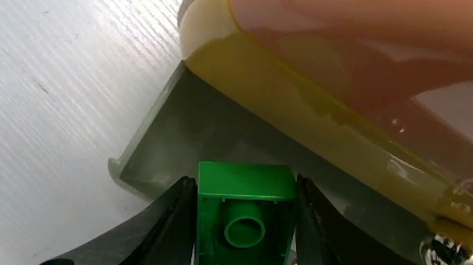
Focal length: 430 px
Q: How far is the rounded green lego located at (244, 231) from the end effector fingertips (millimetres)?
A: About 17 millimetres straight-line.
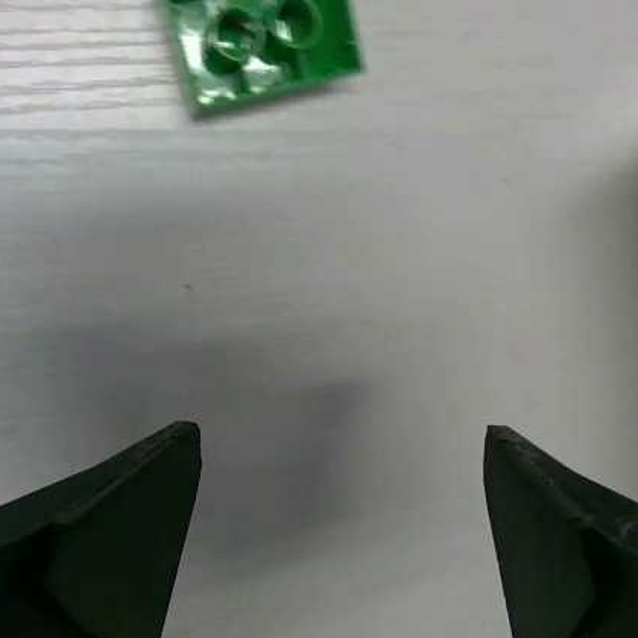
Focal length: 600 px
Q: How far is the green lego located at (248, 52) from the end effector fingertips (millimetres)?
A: About 103 millimetres straight-line.
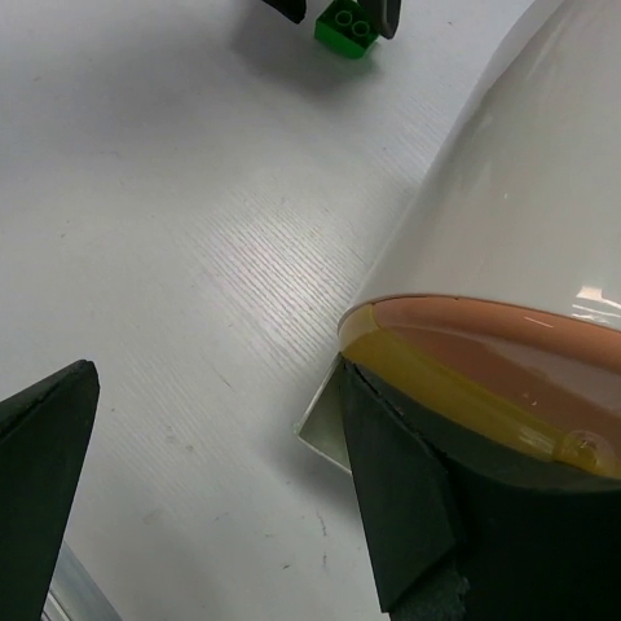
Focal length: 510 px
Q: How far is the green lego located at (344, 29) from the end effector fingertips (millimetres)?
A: About 354 millimetres straight-line.
